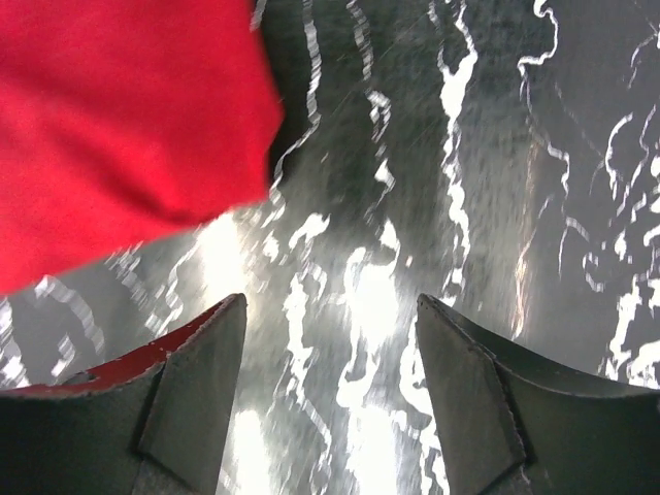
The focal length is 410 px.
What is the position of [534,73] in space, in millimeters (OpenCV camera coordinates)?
(95, -85, 190)

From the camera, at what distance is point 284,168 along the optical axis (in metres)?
0.210

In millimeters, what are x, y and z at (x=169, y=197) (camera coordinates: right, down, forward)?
(-74, -24, 181)

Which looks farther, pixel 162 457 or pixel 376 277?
pixel 376 277

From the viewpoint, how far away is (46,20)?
166 millimetres

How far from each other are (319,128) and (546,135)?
0.113 m

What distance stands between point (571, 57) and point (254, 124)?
5.94 inches

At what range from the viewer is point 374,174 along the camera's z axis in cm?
20.9

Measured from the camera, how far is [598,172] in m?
0.204

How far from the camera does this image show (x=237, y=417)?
0.265 metres

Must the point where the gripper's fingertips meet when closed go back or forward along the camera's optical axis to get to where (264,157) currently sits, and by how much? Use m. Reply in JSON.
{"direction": "forward", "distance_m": 0.033}

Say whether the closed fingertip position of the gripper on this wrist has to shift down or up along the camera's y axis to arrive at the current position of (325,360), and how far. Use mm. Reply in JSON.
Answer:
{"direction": "down", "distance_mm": 47}

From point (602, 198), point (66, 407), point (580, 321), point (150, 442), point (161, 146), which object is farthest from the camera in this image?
point (580, 321)

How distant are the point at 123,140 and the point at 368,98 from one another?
0.369 ft

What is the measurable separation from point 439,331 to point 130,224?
0.146m

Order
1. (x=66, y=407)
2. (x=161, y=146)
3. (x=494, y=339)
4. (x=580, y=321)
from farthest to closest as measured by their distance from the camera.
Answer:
(x=580, y=321) → (x=161, y=146) → (x=494, y=339) → (x=66, y=407)

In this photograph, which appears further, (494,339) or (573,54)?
(573,54)

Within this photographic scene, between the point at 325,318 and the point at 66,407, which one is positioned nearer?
the point at 66,407

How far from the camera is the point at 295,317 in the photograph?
238mm

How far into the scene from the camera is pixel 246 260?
228 millimetres

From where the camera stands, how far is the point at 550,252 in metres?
0.219

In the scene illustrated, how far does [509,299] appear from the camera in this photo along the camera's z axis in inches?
9.01

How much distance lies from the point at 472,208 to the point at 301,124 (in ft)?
0.325

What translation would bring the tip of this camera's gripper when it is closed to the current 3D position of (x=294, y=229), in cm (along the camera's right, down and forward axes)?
(-2.0, -3.2, 7.1)

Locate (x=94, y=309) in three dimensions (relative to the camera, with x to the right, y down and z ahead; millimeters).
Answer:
(-145, 35, 242)

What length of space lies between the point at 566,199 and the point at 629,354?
0.352 feet

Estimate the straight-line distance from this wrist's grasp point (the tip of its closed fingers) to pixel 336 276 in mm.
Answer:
80
